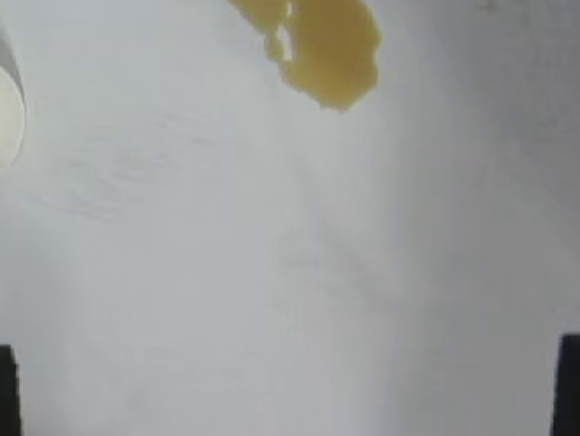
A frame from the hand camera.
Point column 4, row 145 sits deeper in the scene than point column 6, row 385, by 32.9 cm.
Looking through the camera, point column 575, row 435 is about 11.6 cm away.
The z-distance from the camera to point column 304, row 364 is 35.3 cm.
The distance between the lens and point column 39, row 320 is 45.8 cm.
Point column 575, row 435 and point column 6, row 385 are 7.2 cm apart.
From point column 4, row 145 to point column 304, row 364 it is 19.7 cm.
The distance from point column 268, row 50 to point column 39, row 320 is 20.8 cm.
